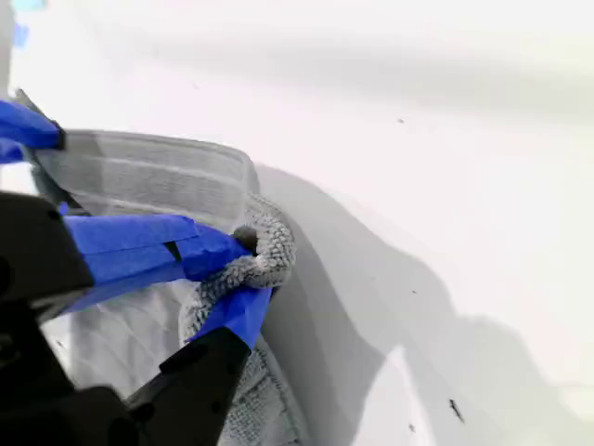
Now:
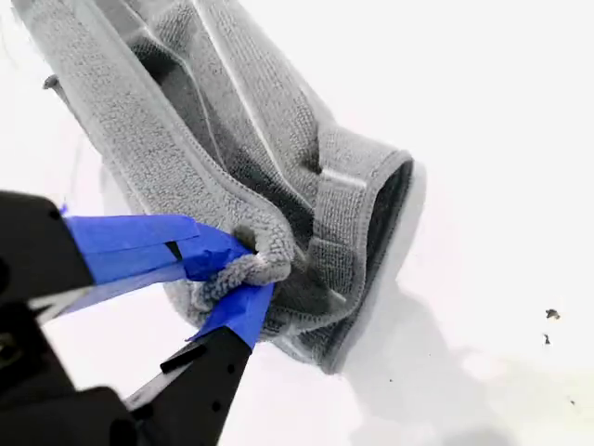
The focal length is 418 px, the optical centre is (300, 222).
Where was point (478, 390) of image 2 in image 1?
out of view
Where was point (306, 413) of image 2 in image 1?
out of view
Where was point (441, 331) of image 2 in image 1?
out of view
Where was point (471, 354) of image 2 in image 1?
out of view
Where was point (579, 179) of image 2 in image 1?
out of view
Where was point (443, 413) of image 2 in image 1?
out of view
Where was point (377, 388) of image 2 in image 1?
out of view
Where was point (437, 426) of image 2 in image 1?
out of view
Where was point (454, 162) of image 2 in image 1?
out of view
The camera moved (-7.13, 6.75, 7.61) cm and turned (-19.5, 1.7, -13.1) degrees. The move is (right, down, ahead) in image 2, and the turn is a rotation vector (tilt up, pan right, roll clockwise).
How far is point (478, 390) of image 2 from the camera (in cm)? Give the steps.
Match in image 1: out of view, so can't triangulate
Depth by eye: about 15.3 cm
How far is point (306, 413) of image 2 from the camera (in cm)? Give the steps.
Match in image 1: out of view, so can't triangulate
Depth by eye: about 19.7 cm
